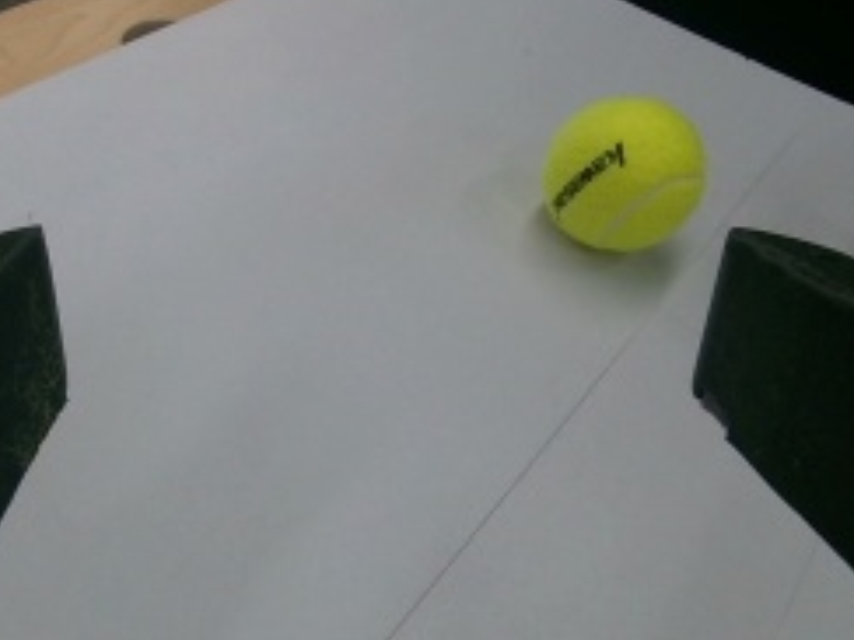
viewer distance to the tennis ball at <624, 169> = 0.30 m.
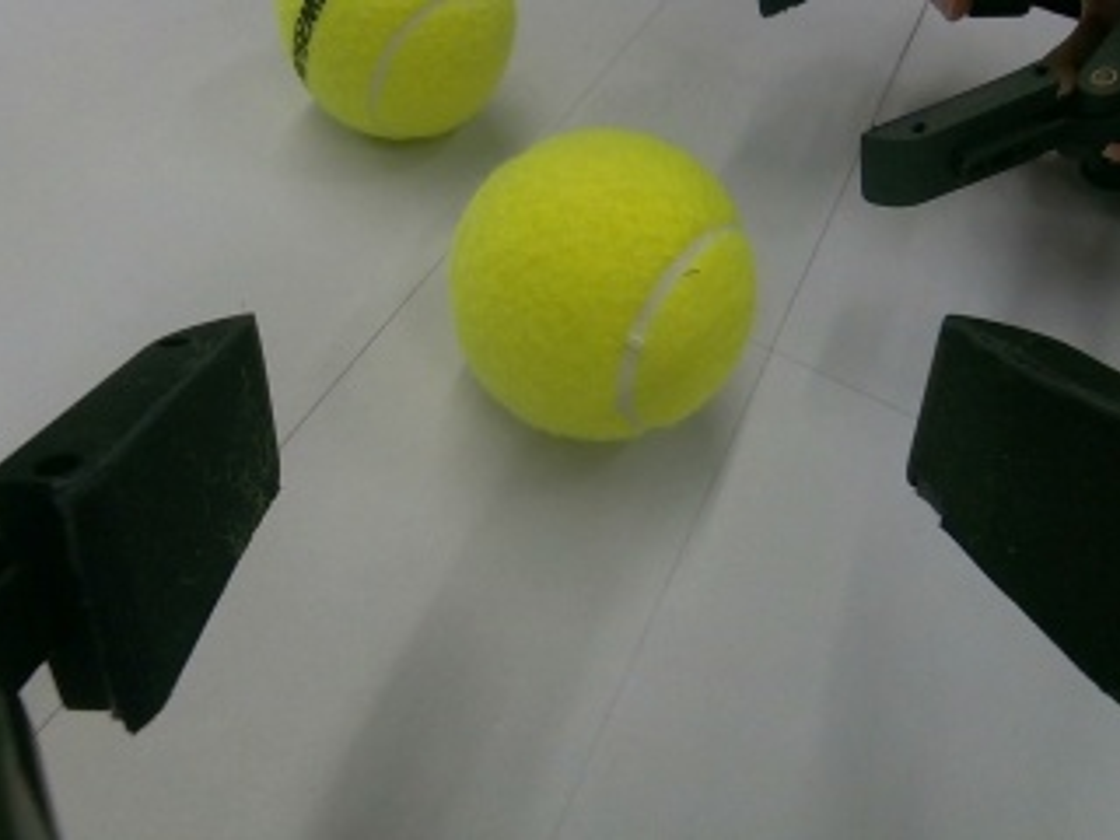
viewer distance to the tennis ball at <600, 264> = 0.14 m.
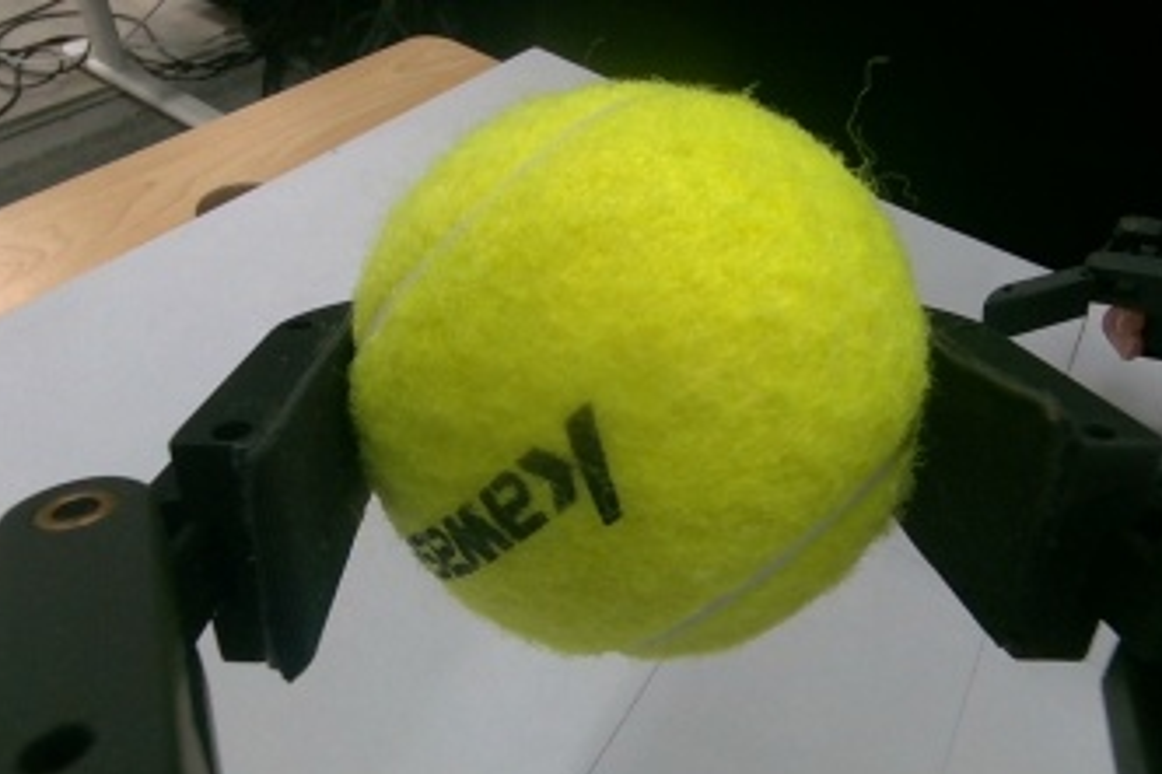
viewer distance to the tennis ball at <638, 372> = 0.07 m.
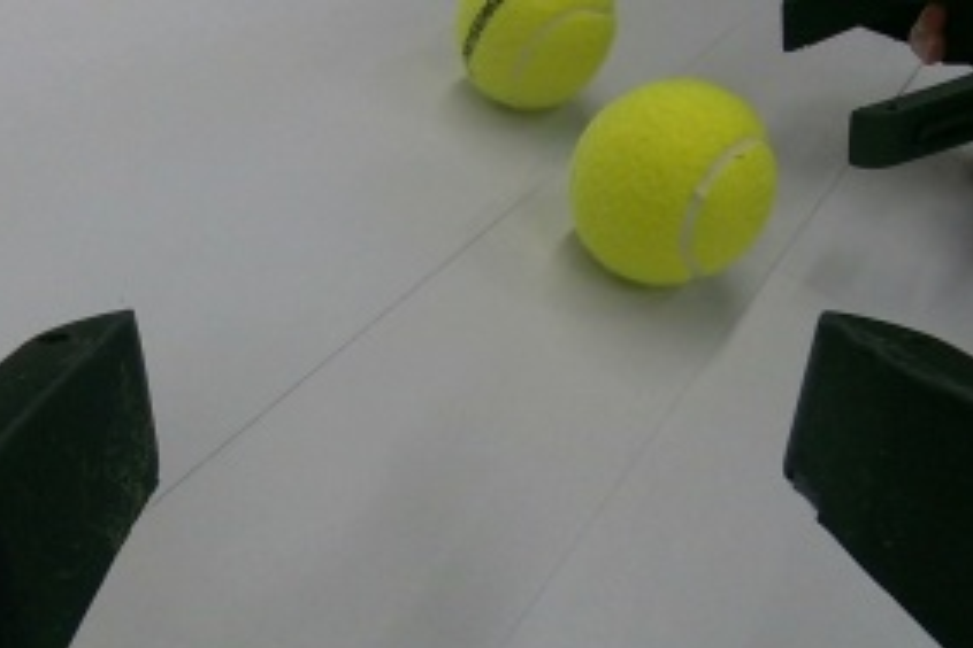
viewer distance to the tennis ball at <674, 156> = 0.22 m.
